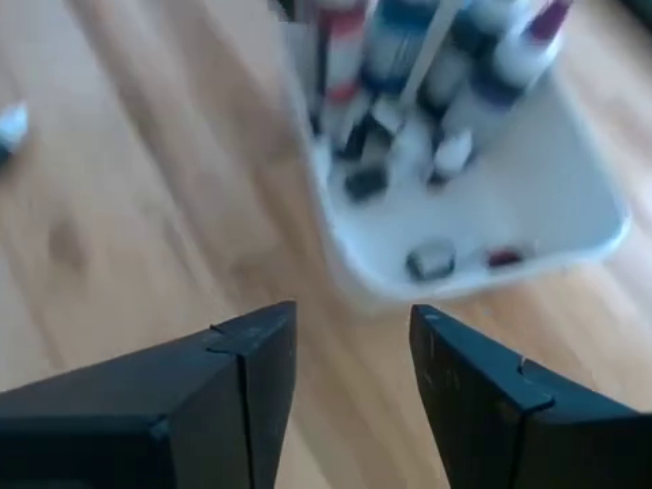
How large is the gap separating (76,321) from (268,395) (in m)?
0.200

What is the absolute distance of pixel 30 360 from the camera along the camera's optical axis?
0.220 metres

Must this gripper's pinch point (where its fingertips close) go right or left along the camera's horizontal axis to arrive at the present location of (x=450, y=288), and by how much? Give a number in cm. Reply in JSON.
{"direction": "right", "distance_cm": 4.2}

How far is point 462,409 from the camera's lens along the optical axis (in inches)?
3.05

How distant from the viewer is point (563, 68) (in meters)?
0.346

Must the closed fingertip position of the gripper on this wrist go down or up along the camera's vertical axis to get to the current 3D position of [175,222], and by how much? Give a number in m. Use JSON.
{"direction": "up", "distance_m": 0.032}

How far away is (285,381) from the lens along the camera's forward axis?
8.7cm

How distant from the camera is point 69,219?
24.9 cm

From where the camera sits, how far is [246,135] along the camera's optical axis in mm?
286

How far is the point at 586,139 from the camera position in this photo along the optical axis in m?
0.218

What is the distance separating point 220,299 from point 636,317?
0.845ft

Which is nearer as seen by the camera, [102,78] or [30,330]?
[30,330]

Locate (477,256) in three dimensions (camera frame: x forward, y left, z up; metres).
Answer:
(0.272, -0.093, -0.007)

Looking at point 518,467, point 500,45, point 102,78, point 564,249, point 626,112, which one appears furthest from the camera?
point 626,112

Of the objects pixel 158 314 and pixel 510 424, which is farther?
pixel 158 314

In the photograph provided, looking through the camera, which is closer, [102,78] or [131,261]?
[131,261]

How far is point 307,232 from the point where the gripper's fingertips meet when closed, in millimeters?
161

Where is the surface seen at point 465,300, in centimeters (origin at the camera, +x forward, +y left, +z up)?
(26.7, -8.4, -3.4)

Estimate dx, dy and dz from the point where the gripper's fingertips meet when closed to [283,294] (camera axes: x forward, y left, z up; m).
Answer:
(0.143, 0.033, -0.010)

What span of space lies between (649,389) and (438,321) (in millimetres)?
251

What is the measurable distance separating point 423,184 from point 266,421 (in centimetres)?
23.6

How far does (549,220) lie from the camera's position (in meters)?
0.251

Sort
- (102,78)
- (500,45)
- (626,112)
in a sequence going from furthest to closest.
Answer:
(626,112) > (102,78) > (500,45)

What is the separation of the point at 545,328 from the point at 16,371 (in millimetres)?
294

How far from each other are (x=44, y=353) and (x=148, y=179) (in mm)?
111

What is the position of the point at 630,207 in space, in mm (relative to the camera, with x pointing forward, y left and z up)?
(308, -212, 26)

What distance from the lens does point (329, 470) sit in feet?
0.735
